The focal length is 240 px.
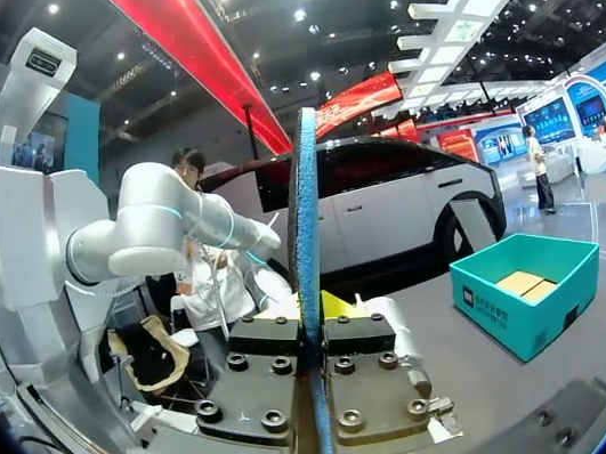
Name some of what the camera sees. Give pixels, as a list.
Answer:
- insole (307, 205)

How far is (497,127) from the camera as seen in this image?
4.826 metres

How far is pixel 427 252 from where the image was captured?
99.17 inches

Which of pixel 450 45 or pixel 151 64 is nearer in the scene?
pixel 151 64

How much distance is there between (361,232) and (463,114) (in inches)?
261.27

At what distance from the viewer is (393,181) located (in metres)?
2.532

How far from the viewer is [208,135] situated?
5647mm

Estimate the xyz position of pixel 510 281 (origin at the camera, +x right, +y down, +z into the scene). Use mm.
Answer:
(662, 195, 553)

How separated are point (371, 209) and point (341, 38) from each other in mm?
4723

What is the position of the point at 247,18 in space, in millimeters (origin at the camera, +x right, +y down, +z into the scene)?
(-1258, -4351, 3616)

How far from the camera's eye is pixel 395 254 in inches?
101.67

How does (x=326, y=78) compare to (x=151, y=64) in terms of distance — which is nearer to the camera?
(x=151, y=64)

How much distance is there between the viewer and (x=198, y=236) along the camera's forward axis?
0.474 m

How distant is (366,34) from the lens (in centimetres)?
438.3

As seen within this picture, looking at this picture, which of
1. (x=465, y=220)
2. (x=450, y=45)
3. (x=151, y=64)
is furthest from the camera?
(x=450, y=45)

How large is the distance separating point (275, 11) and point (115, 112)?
14.931 feet

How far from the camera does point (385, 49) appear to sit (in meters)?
4.852

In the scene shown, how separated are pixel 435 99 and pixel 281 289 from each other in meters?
7.696
